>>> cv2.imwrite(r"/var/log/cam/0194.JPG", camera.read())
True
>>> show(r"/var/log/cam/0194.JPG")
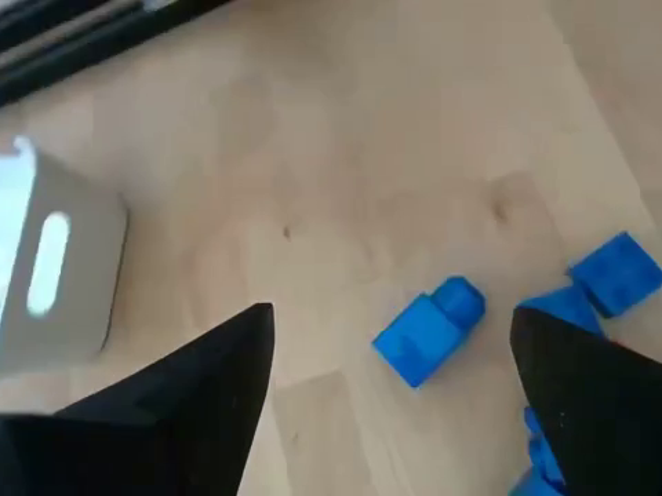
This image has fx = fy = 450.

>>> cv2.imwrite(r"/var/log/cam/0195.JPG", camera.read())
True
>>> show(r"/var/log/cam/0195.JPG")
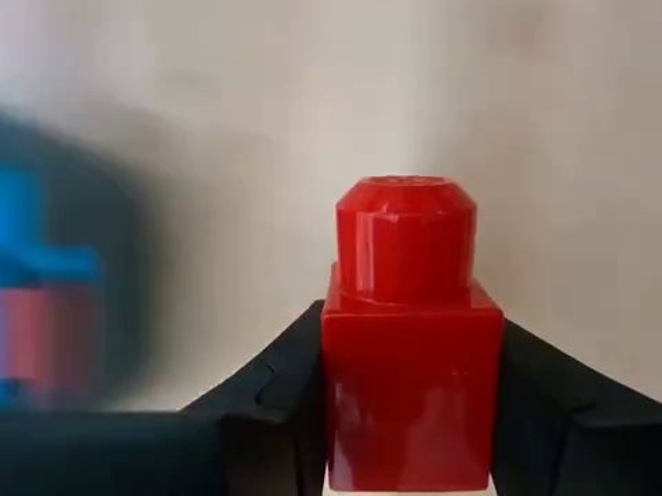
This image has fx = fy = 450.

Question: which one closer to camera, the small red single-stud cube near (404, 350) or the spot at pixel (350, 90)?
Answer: The small red single-stud cube near (404, 350).

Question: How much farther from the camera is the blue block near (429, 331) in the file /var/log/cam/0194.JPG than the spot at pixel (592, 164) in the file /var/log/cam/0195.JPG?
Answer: 62 millimetres.

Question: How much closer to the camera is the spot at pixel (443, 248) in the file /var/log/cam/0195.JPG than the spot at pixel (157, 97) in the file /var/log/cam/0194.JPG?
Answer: 276 millimetres.

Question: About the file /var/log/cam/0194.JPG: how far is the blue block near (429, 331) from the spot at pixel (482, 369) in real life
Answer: 43 millimetres.

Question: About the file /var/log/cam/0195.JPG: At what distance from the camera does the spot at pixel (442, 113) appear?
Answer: 177 millimetres.

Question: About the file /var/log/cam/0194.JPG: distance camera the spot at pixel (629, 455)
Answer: 67 millimetres.

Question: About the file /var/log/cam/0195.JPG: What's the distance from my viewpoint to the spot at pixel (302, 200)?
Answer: 192 millimetres.

